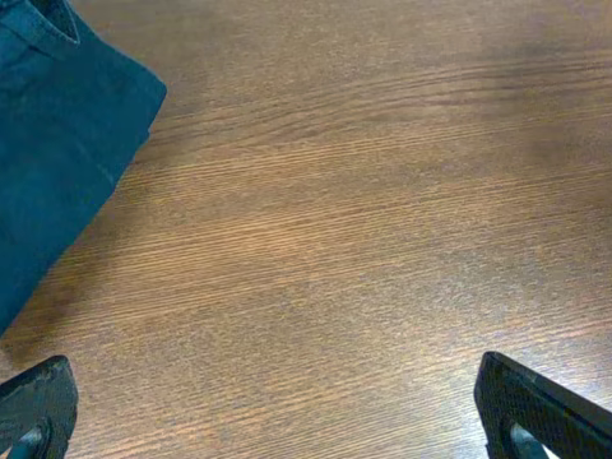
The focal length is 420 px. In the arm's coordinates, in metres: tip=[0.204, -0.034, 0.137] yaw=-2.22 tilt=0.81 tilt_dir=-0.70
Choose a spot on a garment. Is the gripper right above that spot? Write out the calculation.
Garment: at (15, 107)
Going straight down, the gripper lands at: (262, 381)
Gap right in the image ≈ -0.119 m
Gap up in the image ≈ 0.116 m
Image right, in the arm's axes = (cos(yaw), sin(yaw)) = (cos(-2.22), sin(-2.22)) = (-0.605, -0.797)
Image up, in the arm's axes = (-sin(yaw), cos(yaw)) = (0.797, -0.605)
Move = gap right · image right + gap up · image up = -0.119 · (-0.605, -0.797) + 0.116 · (0.797, -0.605) = (0.164, 0.025) m
New position = tip + move = (0.204, -0.034) + (0.164, 0.025) = (0.368, -0.009) m
Distance to move = √(0.164² + 0.025²) = 0.166 m
Lined up (within 0.02 m)? 0.166 ≥ 0.02, so no
